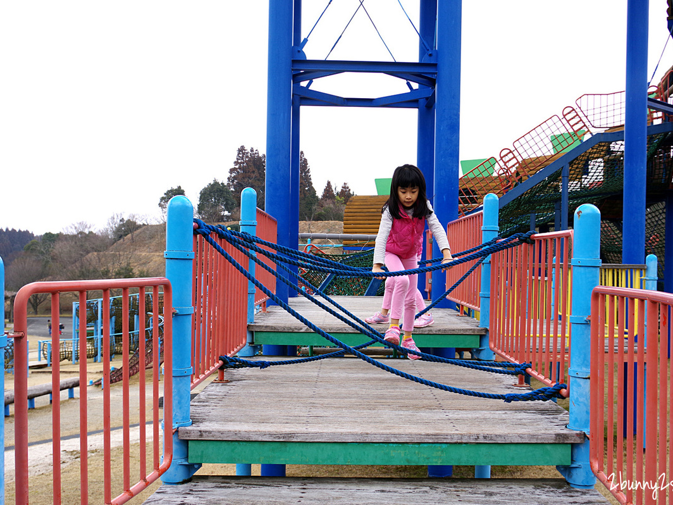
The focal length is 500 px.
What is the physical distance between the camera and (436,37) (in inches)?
274

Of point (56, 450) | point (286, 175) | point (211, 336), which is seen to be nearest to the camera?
point (56, 450)

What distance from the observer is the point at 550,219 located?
65.9 ft

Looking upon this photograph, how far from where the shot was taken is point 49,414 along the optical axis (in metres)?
13.9

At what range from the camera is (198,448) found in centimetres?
265

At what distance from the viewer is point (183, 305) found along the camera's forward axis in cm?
270

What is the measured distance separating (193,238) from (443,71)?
505cm

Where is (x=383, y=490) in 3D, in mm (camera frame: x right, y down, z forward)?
(239, 1206, 2520)

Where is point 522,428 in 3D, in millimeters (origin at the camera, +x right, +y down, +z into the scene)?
(1038, 978, 2755)

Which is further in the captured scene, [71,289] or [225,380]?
[225,380]

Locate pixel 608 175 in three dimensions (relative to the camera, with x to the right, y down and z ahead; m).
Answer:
(9.09, -2.57, 16.47)

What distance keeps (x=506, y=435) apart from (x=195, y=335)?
1.83 meters

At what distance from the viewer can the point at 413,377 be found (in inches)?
126

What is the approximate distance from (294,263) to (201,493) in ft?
4.98

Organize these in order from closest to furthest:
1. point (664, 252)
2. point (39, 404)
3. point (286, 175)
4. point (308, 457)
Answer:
point (308, 457), point (286, 175), point (39, 404), point (664, 252)

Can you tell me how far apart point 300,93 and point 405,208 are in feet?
13.2

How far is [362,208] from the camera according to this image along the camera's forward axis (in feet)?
84.3

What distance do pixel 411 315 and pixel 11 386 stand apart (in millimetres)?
18338

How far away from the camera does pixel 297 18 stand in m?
8.48

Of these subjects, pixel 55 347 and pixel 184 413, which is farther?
pixel 184 413

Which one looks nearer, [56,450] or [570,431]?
[56,450]

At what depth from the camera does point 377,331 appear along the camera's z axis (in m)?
4.90

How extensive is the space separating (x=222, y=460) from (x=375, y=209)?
75.9 ft
